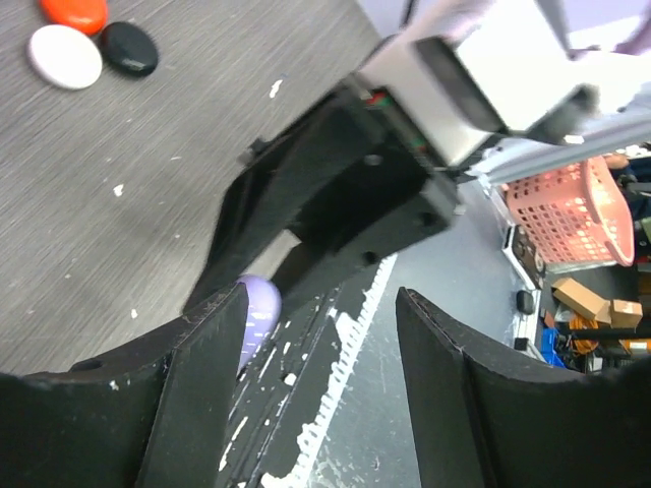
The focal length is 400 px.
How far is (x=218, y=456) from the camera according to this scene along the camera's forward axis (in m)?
0.108

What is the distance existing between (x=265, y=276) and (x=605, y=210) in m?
0.911

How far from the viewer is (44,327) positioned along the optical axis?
0.289 m

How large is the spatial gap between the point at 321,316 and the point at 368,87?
34.0 cm

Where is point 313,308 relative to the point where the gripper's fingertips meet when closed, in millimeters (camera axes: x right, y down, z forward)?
(-12, 56, 314)

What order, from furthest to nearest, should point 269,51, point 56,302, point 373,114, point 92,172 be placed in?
point 269,51
point 92,172
point 56,302
point 373,114

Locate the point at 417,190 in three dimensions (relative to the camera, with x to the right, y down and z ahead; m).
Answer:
(0.038, -0.023, 0.167)

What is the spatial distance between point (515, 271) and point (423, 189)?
2.605 feet

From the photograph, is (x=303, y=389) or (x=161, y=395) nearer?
(x=161, y=395)

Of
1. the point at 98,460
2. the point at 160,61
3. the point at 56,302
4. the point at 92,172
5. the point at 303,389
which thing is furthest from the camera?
the point at 303,389

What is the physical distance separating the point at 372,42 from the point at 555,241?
606 millimetres

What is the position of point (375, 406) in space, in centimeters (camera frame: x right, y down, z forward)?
(6.3, 20.3, 50.2)

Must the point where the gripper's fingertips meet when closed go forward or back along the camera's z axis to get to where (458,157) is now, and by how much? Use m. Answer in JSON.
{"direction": "forward", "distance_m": 0.024}

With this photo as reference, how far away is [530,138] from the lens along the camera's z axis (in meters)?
0.135

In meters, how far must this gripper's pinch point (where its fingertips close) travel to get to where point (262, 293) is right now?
0.036

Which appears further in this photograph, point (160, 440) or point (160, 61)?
point (160, 61)

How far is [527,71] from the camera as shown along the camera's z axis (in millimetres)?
119

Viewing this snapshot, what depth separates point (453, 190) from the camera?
17.4 cm

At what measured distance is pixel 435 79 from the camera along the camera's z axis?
0.492ft

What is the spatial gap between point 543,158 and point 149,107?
70.8cm

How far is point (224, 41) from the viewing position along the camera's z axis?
445 mm

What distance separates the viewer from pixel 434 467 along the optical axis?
0.093 metres

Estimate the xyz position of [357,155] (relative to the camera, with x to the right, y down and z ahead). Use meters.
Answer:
(0.012, -0.035, 0.156)

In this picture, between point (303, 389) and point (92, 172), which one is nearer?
point (92, 172)

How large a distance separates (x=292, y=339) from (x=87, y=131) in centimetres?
27.7

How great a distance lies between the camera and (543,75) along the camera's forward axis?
0.120m

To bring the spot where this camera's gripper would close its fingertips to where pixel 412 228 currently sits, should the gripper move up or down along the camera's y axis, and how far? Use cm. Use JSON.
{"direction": "up", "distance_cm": 2.4}
